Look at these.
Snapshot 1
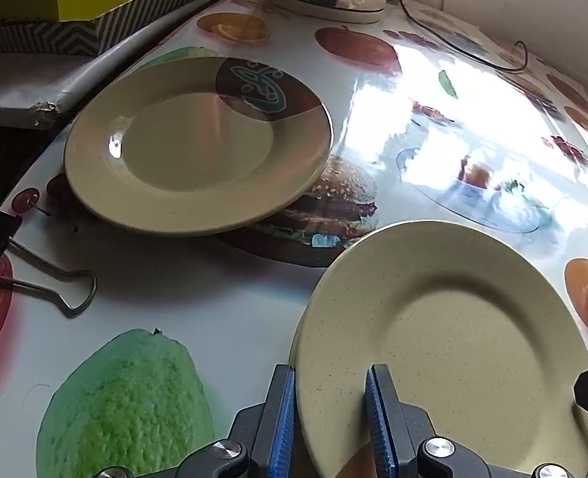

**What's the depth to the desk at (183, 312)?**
about 0.149 m

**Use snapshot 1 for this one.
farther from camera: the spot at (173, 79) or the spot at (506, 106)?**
the spot at (506, 106)

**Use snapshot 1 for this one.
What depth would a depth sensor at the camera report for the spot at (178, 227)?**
about 0.154 m

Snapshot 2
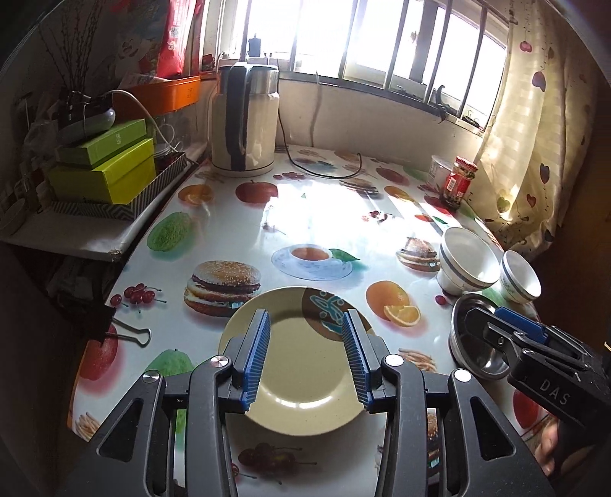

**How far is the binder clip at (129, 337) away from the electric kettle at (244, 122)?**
about 0.364 m

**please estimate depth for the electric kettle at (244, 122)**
about 0.346 m

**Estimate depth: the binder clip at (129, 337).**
about 0.198 m

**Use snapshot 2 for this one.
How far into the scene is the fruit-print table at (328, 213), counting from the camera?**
about 0.402 m

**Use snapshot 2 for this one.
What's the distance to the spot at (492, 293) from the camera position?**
about 0.319 m

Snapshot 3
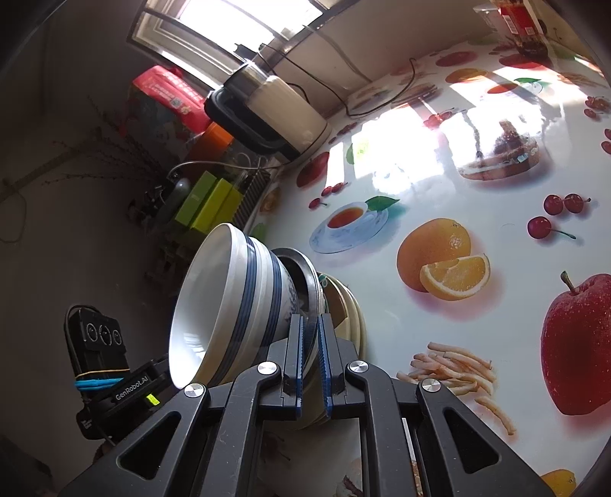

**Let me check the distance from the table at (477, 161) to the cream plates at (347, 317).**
about 0.183 m

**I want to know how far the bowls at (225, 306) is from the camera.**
about 0.097 m

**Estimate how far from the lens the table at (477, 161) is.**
about 0.159 m

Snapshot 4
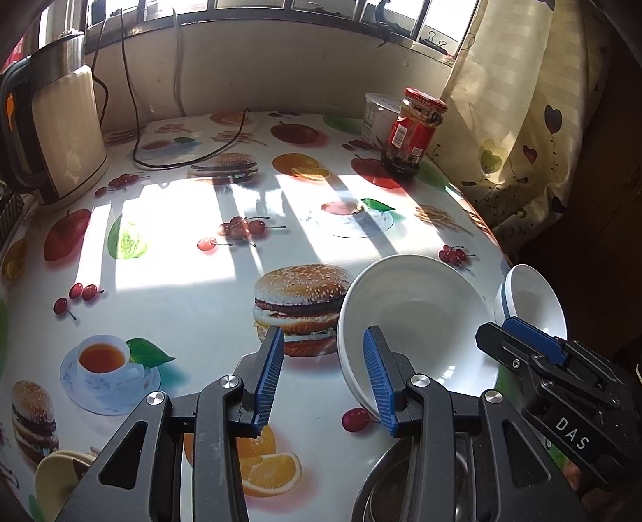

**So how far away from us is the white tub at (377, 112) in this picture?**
about 0.352 m

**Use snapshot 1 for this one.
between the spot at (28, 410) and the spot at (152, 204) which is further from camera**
the spot at (152, 204)

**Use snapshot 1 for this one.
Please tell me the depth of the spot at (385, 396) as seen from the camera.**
about 0.094 m

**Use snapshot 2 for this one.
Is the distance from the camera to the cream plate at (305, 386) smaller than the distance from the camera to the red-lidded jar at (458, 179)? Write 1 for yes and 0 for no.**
1

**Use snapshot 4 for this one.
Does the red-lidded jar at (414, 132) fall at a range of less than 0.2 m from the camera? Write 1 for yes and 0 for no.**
0

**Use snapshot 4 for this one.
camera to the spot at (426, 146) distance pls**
about 0.319 m

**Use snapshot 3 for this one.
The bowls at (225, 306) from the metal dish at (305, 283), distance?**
about 0.062 m

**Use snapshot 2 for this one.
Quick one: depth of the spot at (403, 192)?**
about 0.522 m

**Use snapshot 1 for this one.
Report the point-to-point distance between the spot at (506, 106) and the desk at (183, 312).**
about 0.349 m

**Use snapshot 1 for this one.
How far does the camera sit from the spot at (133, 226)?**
about 0.150 m

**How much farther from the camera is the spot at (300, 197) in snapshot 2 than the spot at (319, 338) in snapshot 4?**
0.237 m

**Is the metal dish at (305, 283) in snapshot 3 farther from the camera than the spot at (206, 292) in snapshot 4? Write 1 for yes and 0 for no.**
0

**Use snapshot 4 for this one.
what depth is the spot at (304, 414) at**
about 0.150 m

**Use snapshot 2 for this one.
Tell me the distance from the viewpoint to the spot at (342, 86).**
about 0.522 m

